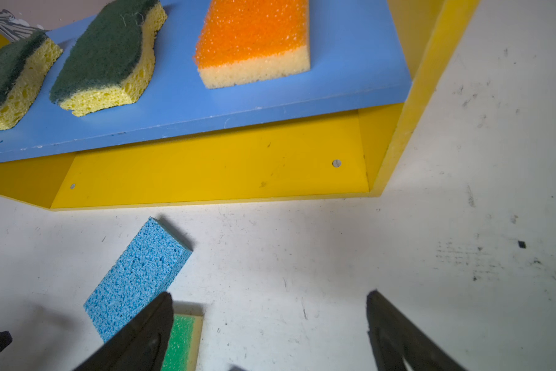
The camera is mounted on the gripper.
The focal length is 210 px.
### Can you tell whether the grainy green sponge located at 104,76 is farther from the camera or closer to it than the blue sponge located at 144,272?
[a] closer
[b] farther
[a] closer

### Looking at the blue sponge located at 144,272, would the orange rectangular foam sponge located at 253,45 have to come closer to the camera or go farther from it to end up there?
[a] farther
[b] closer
[a] farther

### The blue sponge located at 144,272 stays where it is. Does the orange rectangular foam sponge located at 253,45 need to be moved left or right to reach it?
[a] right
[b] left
[b] left

